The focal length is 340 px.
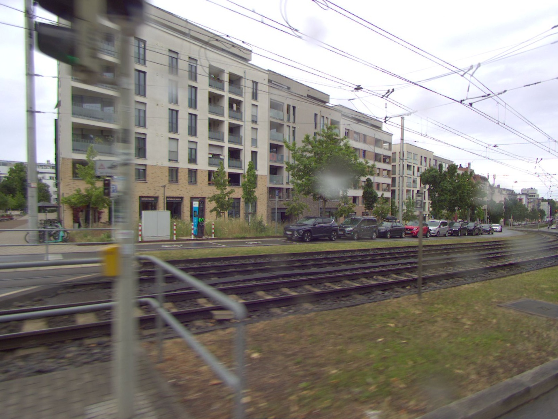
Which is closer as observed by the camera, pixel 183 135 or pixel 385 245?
pixel 385 245

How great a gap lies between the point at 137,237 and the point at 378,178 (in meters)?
61.8

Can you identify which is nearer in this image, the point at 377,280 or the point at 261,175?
the point at 377,280

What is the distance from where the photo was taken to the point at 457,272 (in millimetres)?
9462

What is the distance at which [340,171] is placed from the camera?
89.7 feet

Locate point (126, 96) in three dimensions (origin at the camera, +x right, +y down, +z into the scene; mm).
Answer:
(-1049, -741, 2340)

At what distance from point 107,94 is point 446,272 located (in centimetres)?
924

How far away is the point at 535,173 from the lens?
3052 centimetres

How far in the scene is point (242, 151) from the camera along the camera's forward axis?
43071 millimetres

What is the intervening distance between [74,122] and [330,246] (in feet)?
88.0

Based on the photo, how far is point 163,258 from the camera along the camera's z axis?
34.4 ft

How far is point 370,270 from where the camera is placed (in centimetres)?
962

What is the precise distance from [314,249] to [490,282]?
734 cm

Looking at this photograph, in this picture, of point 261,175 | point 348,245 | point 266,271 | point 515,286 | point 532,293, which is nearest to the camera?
point 532,293

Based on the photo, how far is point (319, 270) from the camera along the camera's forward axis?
9.47 meters

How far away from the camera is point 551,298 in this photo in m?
5.88

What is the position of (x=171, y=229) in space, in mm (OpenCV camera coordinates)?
(-6406, 1142, 20316)

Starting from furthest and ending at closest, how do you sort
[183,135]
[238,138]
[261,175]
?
[261,175] > [238,138] > [183,135]

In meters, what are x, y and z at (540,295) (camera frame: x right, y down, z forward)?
(4.62, 1.46, 6.15)

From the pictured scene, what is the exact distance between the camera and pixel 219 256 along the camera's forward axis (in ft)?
37.2

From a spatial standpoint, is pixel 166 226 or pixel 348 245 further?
pixel 166 226

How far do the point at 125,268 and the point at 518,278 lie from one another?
32.1ft

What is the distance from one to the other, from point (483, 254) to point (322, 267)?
8310 mm
